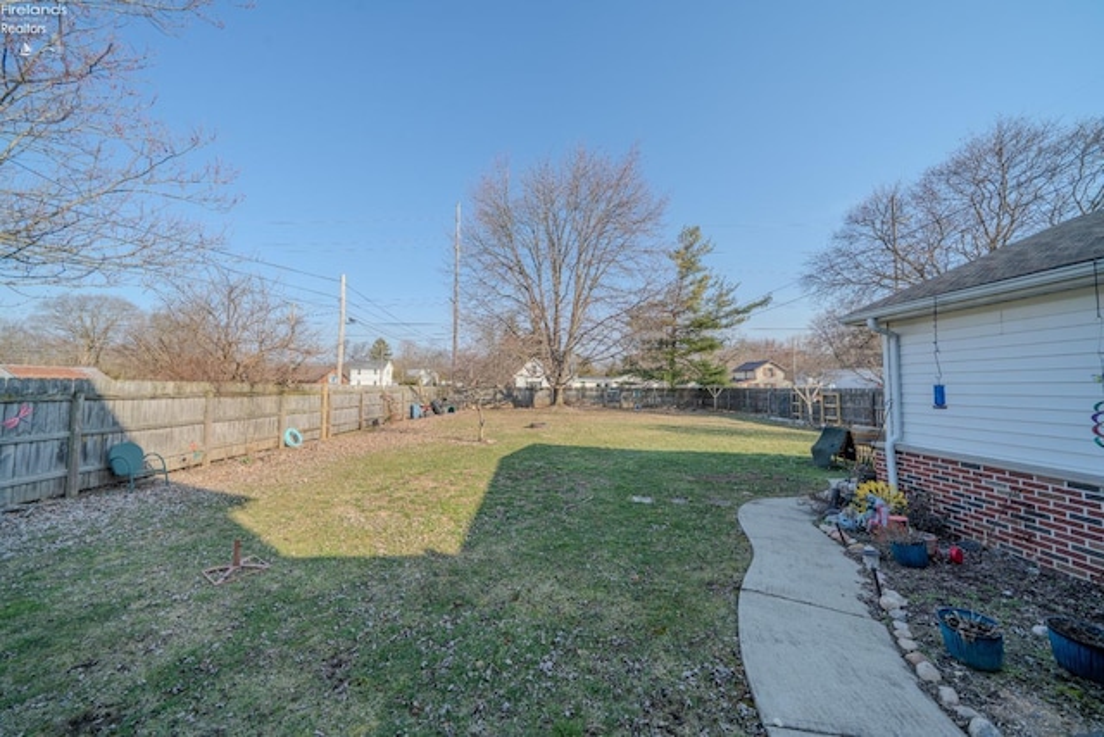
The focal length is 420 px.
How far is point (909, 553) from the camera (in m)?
3.531
